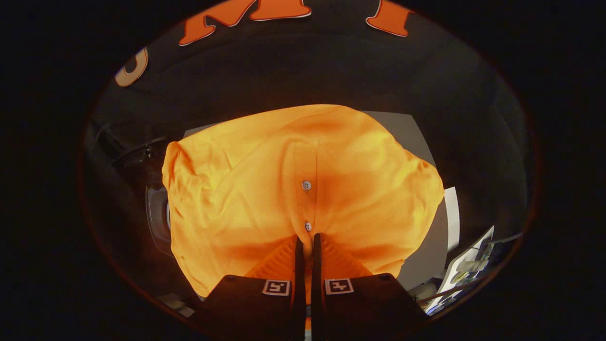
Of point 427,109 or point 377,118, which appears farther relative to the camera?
point 427,109

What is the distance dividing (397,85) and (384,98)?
11.0 centimetres

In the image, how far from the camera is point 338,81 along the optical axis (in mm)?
504

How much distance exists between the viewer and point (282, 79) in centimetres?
47.1

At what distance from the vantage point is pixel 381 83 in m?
0.500

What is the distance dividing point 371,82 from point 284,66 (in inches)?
13.63

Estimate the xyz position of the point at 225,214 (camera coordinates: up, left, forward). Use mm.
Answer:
(-55, 85, 151)

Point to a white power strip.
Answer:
(470, 266)

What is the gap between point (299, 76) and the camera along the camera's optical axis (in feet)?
1.528

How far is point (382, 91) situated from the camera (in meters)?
0.548

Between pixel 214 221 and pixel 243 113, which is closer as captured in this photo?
pixel 214 221

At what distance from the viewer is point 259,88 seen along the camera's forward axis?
1.637ft

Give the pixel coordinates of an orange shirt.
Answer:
(304, 190)

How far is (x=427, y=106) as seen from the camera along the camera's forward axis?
0.593 m

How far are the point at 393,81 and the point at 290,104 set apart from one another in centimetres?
46.3

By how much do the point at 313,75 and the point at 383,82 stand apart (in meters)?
0.298

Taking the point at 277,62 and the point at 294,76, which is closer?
the point at 277,62

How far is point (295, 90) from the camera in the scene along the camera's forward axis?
20.94 inches

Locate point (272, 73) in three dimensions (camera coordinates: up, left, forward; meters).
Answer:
(0.386, 0.110, 0.436)
